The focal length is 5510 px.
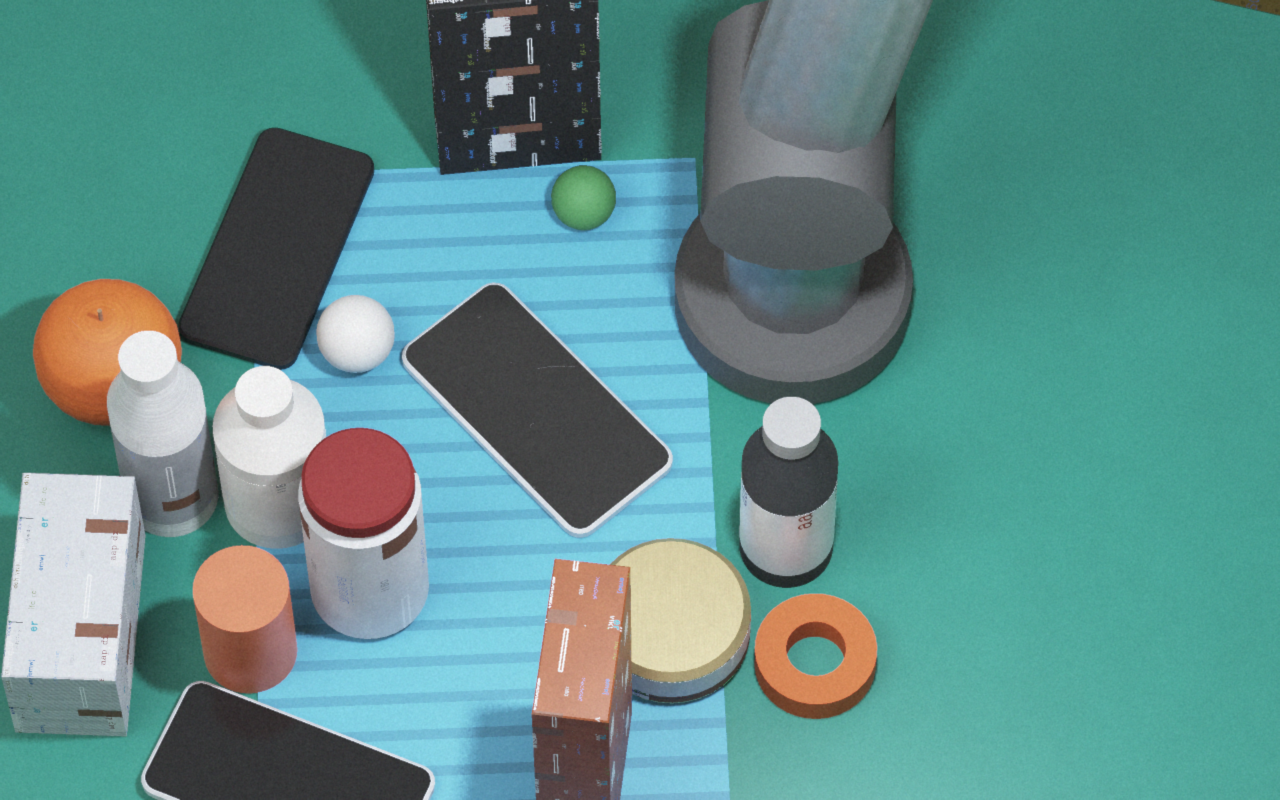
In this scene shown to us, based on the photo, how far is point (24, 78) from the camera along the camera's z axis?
312.4cm

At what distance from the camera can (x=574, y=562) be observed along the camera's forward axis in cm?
278.1

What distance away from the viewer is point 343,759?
9.567 ft

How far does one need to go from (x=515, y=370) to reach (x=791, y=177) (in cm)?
26.8

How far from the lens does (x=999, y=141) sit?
10.178 ft

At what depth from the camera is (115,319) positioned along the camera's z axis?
2967mm

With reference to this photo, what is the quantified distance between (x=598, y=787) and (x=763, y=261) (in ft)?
0.98

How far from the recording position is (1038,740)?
2.93 meters

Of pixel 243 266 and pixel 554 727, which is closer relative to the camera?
pixel 554 727

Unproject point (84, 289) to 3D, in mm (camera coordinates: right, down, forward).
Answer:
(-301, -60, 2983)

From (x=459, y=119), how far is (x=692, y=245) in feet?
0.48

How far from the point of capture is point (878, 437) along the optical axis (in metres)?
3.02

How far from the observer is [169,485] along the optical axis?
115.52 inches

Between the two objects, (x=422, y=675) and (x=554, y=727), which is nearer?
(x=554, y=727)

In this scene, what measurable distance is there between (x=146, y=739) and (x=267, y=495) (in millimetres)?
145

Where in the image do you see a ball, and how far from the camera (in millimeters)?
(583, 197), 3046 millimeters

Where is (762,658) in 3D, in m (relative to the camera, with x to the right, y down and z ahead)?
(0.065, 0.138, 2.932)

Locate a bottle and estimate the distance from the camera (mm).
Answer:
[265, 454], 2900 mm
